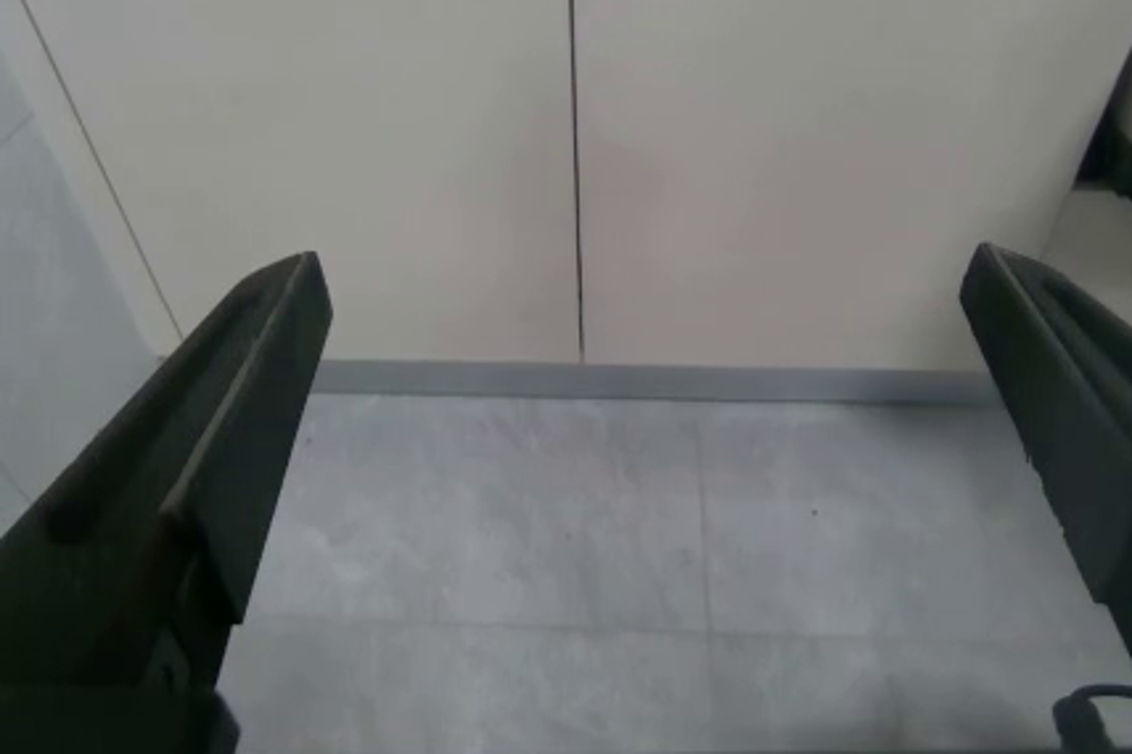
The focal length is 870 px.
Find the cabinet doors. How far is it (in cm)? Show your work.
Location: (591, 67)
Edges: (577, 99), (1104, 99)
Size in the image = 1104 - 577 = 527 px
Real size ≈ 41.2 cm
Distance = focal length · real size / size in the image = 870 · 41.2 / 527 = 68.0 cm
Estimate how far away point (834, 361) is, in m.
0.89
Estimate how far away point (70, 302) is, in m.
0.74
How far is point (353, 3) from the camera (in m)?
0.63
